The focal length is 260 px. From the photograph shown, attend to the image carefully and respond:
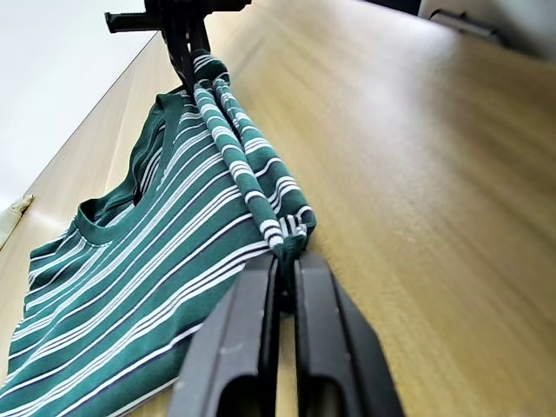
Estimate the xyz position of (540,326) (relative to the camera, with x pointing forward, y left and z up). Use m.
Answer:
(0.070, -0.070, -0.027)

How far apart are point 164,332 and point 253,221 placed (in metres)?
0.064

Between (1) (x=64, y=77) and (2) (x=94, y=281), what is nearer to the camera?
(2) (x=94, y=281)

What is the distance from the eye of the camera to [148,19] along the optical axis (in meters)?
0.239

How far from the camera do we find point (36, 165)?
739 millimetres

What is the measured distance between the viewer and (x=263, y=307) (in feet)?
0.220

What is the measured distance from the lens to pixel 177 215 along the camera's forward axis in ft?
0.540

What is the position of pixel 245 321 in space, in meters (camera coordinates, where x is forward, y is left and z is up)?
(0.064, 0.009, -0.023)

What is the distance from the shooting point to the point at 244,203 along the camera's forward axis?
12.4 centimetres

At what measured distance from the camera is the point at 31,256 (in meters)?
0.306

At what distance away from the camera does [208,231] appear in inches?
5.16

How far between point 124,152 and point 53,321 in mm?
249

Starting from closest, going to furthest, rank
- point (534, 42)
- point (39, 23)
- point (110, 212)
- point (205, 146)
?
point (534, 42), point (205, 146), point (110, 212), point (39, 23)

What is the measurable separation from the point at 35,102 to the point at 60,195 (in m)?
0.382

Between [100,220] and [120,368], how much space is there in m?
0.188

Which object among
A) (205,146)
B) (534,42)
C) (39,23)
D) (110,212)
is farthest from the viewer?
(39,23)

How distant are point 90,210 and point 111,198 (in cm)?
2.3

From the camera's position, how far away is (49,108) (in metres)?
0.676

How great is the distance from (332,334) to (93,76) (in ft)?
2.933

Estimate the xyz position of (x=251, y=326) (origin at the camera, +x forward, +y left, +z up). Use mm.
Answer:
(62, 8, -24)

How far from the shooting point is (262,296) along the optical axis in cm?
7.0

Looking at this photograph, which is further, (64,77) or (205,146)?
(64,77)

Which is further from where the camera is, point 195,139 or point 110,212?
point 110,212
